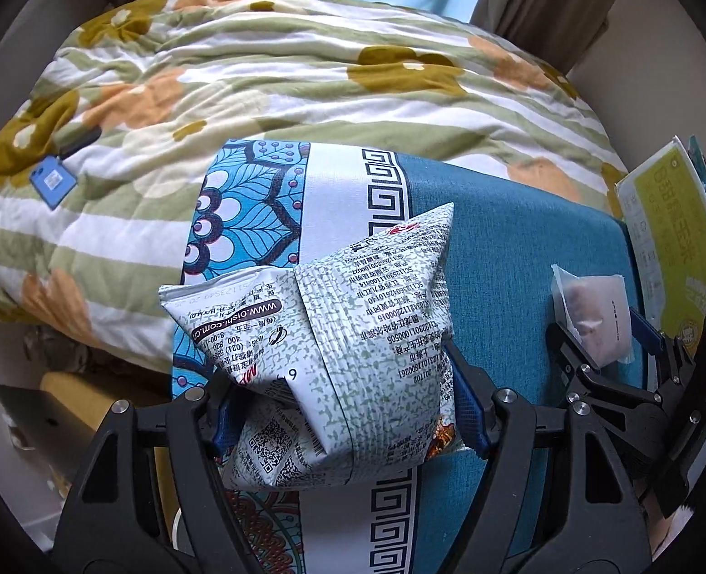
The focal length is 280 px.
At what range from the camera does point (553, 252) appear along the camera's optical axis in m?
0.174

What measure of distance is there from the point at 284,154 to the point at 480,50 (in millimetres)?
747

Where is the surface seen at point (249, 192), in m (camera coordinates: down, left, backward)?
(-0.055, 0.061, -0.150)

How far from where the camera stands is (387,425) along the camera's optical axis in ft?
0.235

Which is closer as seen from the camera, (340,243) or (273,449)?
(273,449)

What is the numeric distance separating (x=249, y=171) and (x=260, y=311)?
4.43 inches

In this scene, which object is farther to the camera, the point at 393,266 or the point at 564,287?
the point at 564,287

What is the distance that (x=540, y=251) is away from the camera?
172mm

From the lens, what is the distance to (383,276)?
0.089 metres

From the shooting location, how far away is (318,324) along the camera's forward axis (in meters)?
0.077

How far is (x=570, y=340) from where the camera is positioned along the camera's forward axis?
128 mm

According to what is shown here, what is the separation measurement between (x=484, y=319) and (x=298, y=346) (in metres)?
0.121

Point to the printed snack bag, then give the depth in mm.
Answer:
(353, 335), 75 mm

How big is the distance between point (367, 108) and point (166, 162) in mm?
353

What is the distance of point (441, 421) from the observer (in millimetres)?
91

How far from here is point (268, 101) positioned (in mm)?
392

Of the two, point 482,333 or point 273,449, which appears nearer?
point 273,449

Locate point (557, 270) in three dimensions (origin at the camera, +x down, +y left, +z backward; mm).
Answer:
(-8, -134, -147)
